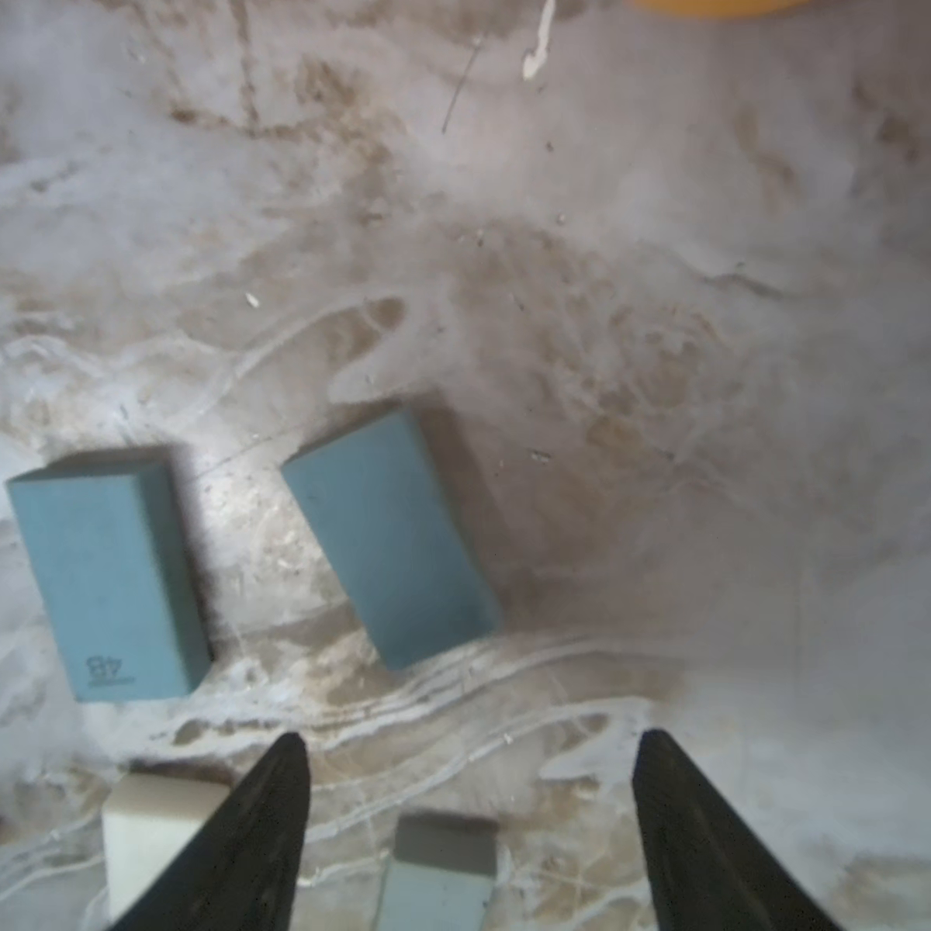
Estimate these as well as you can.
Input: how much further forward from the gripper tips to the plain blue eraser at (395, 534)
Output: approximately 16 mm
Input: Is the fingertip distance to the stamped blue eraser at (110, 573) shorter than 100 mm?
Output: yes
Input: My fingers vs the grey eraser at (443, 861): how far apart, left to right?
Output: left 8 mm
Input: With depth held fixed, what translation aligns the gripper with the plain blue eraser at (395, 534)?
Output: left 15 mm, then up 35 mm
Input: From the fingertips, how far forward (along the gripper axis) is the grey eraser at (443, 861)?
Output: approximately 6 mm
Input: Tell me the up/down offset of the grey eraser at (443, 861) relative to the end effector's line of sight in the wrist image.
Output: down 41 mm
